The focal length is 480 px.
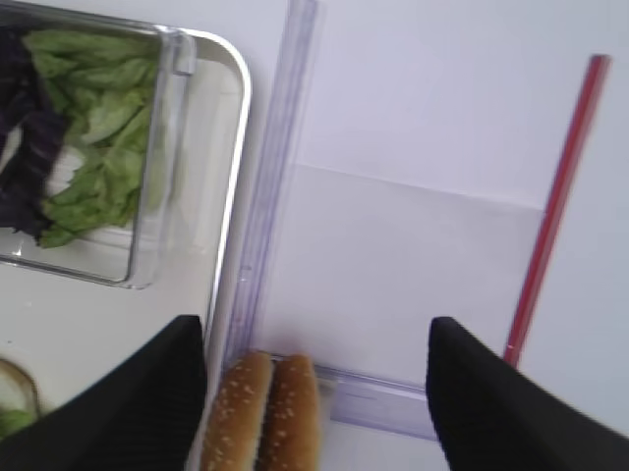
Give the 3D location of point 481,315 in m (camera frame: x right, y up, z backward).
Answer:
(0.100, -0.058, -0.296)

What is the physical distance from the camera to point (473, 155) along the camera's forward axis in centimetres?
28.1

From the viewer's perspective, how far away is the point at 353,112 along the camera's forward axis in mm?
282

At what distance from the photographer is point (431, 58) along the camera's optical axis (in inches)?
10.80

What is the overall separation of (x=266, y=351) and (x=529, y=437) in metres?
0.254

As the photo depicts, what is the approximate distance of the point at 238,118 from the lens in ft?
0.937

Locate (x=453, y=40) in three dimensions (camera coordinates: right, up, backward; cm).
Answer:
(7.7, 10.2, -27.2)

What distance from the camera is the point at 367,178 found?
288mm

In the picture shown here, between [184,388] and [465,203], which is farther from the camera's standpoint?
[465,203]

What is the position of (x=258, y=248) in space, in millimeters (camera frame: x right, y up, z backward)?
(-36, -18, -299)

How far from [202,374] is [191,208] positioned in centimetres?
19.3

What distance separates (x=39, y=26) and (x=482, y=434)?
29.2cm

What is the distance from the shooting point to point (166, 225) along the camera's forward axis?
0.981 ft

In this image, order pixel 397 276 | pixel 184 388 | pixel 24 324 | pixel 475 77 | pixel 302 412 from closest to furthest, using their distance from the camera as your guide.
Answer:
1. pixel 184 388
2. pixel 302 412
3. pixel 475 77
4. pixel 397 276
5. pixel 24 324

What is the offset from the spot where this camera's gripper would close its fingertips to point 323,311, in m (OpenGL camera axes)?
(0.004, -0.024, -0.183)

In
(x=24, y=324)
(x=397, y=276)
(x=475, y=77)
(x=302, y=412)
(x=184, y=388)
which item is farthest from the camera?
(x=24, y=324)

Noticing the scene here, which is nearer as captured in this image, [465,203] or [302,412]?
[302,412]

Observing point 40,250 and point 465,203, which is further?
point 40,250

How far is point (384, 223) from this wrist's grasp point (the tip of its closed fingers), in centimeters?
18.0

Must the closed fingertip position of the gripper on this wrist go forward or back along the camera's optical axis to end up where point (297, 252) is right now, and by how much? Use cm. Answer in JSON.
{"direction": "forward", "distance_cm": 17.9}

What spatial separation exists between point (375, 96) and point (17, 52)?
0.673ft

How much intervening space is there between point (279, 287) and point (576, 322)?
0.595 feet

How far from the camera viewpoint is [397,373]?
1.001ft

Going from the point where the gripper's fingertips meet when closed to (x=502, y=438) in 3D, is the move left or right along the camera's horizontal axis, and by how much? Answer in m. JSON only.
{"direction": "right", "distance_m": 0.030}

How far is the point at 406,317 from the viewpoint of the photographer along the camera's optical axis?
299mm

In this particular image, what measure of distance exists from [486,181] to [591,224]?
0.066m

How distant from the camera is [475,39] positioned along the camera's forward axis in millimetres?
271
